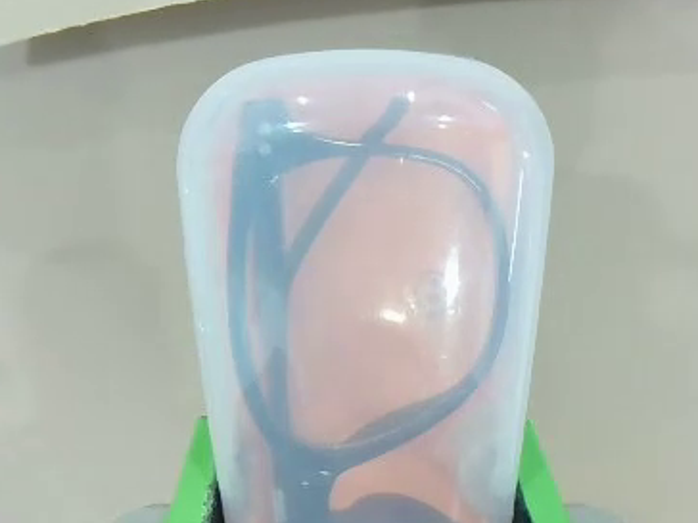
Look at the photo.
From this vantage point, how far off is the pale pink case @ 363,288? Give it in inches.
4.2

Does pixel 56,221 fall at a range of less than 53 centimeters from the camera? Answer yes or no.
yes

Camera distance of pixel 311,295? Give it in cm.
10.8

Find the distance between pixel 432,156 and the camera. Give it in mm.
103

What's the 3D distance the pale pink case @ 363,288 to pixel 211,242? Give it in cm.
2.5

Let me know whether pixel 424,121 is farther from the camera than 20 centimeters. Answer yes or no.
no

